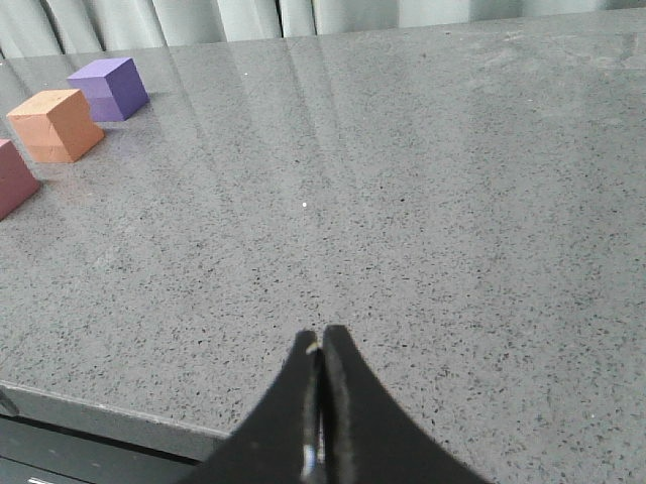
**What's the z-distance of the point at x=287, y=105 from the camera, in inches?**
23.1 in.

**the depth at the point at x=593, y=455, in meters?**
0.229 m.

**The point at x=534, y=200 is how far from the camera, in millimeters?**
374 mm.

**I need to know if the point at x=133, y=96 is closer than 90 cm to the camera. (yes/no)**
Yes.

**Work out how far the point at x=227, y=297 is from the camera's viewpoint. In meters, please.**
0.352 m.

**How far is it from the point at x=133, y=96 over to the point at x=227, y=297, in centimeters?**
40.8 cm.

